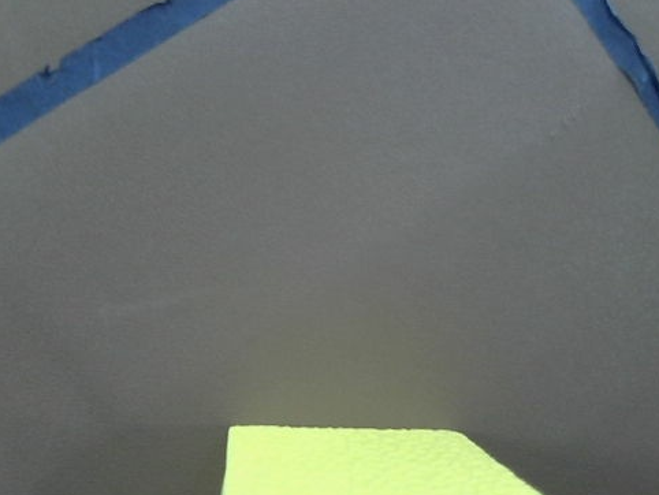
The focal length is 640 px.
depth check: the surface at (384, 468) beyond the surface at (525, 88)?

No.

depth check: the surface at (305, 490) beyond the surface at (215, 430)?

No.

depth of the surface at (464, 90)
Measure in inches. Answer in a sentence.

The depth is 6.8 in.

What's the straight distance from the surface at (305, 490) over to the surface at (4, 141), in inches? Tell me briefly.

roughly 4.5 in

